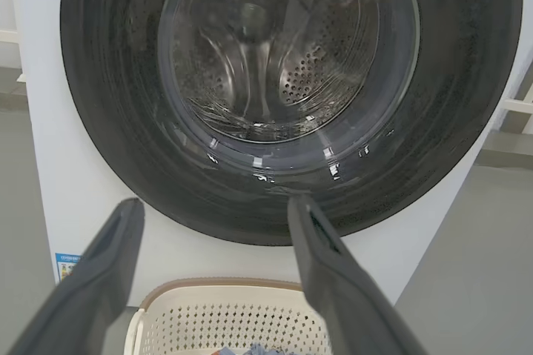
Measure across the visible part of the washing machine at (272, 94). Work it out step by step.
Real size ≈ 53.2 cm
Edge pixels: (27, 94), (503, 94)
Size in the image = 503 − 27 = 476 px
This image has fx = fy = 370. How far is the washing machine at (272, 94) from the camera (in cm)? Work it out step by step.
Depth = focal length × real size ÷ size in the image = 370 × 53.2 ÷ 476 = 41.4 cm
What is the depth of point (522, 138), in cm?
146.6
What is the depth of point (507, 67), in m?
0.38
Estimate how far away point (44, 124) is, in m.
0.43
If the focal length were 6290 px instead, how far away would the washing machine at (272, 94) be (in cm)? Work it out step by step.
Depth = focal length × real size ÷ size in the image = 6290 × 53.2 ÷ 476 = 703.0 cm
